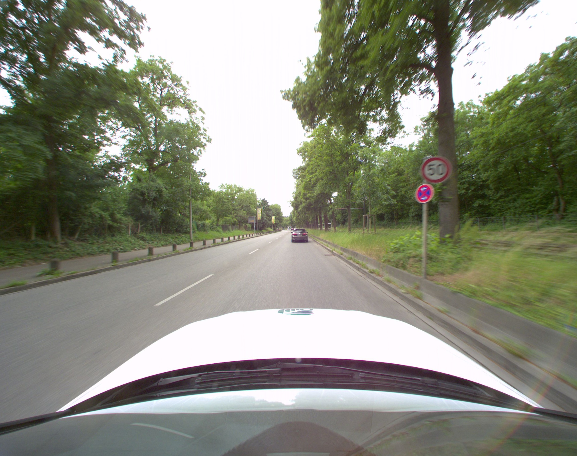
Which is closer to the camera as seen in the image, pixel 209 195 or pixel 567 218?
pixel 567 218

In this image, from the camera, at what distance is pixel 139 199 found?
19.3 m

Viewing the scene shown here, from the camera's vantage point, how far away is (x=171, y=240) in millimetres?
21345

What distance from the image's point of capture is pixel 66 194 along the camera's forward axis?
11170 mm

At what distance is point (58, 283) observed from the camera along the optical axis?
673 centimetres

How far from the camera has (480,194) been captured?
21.6 meters

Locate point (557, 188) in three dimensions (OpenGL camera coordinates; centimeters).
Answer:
(1893, 270, -1545)

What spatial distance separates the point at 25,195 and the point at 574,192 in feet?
110

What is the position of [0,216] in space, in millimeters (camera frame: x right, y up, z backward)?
(-13873, 501, -10268)

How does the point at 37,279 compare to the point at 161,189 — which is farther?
the point at 161,189

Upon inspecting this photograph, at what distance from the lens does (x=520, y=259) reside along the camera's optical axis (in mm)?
4634

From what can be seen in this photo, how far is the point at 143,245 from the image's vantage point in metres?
17.3

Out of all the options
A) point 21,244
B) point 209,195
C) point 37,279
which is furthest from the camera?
point 209,195

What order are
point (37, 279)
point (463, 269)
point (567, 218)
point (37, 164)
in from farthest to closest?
point (567, 218)
point (37, 164)
point (37, 279)
point (463, 269)

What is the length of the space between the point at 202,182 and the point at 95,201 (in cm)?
1632

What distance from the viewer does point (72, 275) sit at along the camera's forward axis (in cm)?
755

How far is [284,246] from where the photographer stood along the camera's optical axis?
1836cm

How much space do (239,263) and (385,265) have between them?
5774 mm

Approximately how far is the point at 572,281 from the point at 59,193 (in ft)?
66.7

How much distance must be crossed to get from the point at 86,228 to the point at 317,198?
71.2 feet

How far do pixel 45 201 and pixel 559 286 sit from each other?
19664mm

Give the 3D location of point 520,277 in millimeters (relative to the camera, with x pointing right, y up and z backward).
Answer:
(3946, -863, -3735)

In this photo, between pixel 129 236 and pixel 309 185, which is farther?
pixel 309 185
